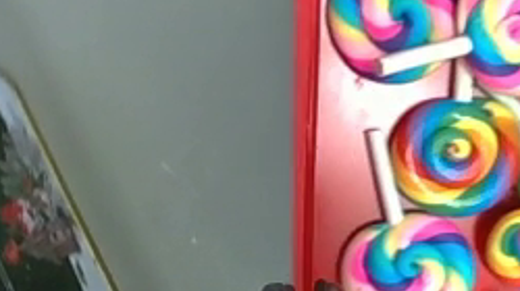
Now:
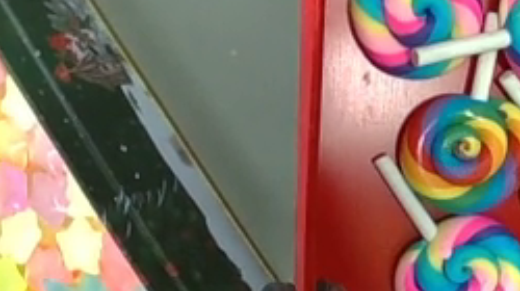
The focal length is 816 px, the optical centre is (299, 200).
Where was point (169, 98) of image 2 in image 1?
[118, 269]
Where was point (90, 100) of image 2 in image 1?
[36, 281]
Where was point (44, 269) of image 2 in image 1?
out of view
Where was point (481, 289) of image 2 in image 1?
out of view
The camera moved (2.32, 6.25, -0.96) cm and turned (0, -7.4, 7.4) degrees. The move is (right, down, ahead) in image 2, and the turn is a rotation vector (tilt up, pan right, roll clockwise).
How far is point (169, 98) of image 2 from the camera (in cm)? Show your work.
In image 1: (118, 269)
Lens distortion: small
With the camera's turn undone = (118, 269) rotated by (0, 7.4, -7.4) degrees = (236, 283)
Parallax in y = 283 - 98 = 185 px
Pixels from centre = 283 - 200 = 83 px
Depth = (focal length * move down - pixels from centre * move ahead) / parallax = (816 * 6.25 - 83 * (-0.96)) / 185 = (5100 - (-79.68)) / 185 = 5179.68 / 185 = 28.0 cm
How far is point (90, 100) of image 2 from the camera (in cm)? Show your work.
In image 1: (36, 281)
Lens distortion: small
With the camera's turn undone = (36, 281) rotated by (0, 7.4, -7.4) degrees = (160, 304)
Parallax in y = 304 - 100 = 204 px
Pixels from centre = 304 - 200 = 104 px
Depth = (focal length * move down - pixels from centre * move ahead) / parallax = (816 * 6.25 - 104 * (-0.96)) / 204 = (5100 - (-99.84)) / 204 = 5199.84 / 204 = 25.5 cm
